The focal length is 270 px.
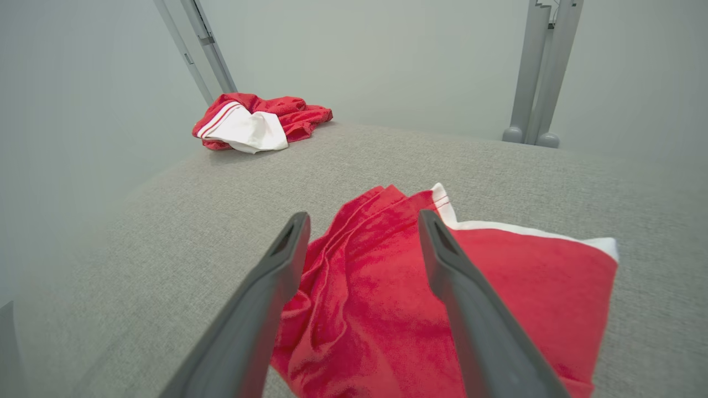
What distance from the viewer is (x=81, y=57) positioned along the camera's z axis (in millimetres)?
702

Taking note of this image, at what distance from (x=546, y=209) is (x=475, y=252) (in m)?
0.125

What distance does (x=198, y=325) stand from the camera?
0.693 ft

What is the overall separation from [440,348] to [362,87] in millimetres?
725

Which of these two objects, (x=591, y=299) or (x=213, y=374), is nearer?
(x=213, y=374)

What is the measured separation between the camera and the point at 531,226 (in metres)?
0.218

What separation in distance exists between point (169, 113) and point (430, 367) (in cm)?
109.5

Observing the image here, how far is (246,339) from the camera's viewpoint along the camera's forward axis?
6.0 centimetres

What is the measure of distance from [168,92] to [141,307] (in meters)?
0.912

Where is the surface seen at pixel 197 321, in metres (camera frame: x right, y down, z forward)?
(-0.124, 0.099, 0.214)

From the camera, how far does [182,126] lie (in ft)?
3.160

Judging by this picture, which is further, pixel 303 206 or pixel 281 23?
pixel 281 23

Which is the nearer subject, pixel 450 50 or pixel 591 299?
pixel 591 299

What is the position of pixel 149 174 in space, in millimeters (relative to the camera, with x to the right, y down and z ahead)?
(-683, -79, 902)

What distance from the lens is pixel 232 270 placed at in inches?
9.59

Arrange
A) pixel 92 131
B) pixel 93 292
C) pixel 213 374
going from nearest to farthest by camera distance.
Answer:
pixel 213 374
pixel 93 292
pixel 92 131

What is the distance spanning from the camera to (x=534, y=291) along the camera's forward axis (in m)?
0.130

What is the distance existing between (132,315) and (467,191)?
1.077 feet

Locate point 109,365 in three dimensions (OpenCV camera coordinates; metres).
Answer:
(-0.195, 0.135, 0.208)

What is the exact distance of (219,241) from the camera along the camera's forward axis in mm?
277

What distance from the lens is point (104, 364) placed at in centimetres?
21.1

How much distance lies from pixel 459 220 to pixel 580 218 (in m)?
0.095

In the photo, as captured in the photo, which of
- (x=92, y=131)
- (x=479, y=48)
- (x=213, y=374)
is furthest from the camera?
(x=92, y=131)
